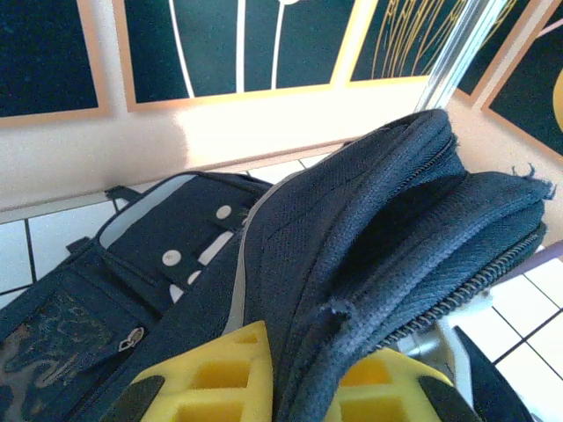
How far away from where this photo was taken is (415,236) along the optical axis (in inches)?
2.44

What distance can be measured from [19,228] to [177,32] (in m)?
0.296

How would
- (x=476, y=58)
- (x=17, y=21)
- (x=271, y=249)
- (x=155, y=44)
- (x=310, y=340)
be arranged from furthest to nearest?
1. (x=476, y=58)
2. (x=155, y=44)
3. (x=17, y=21)
4. (x=271, y=249)
5. (x=310, y=340)

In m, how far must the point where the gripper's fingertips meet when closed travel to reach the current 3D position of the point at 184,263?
0.276

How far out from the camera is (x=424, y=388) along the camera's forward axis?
0.060 meters

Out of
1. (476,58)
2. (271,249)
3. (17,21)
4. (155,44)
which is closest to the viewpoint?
(271,249)

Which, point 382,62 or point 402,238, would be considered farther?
point 382,62

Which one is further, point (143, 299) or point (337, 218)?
point (143, 299)

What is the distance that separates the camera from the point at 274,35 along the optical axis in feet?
1.515

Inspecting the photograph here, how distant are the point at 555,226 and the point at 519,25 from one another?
1.134 feet

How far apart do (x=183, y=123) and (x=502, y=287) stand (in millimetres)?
509

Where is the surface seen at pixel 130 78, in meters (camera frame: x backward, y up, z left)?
(-0.407, 0.158, 0.176)

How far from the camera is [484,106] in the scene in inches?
25.70

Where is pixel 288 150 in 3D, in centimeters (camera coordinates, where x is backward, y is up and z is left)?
(-61.5, 11.0, -1.6)

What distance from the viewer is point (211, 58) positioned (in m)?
0.439

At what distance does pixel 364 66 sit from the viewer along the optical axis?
58.2 centimetres

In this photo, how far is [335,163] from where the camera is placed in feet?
0.303

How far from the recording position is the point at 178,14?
0.384m

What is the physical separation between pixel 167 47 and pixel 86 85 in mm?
101

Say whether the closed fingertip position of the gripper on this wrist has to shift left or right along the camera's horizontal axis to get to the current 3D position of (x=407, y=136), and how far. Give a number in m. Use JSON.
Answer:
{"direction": "right", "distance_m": 0.027}

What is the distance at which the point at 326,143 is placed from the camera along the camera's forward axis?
2.167 feet

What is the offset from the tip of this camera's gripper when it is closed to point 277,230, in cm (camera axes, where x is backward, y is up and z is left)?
(-0.7, 2.9, 0.2)

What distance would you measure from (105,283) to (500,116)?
0.695 m

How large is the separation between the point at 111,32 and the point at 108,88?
6.2cm

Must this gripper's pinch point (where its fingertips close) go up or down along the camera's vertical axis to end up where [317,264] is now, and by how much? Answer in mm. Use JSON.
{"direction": "up", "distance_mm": 24}

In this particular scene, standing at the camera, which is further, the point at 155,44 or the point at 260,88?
the point at 260,88

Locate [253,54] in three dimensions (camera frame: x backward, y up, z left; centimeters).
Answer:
(-46.6, 21.3, 3.5)
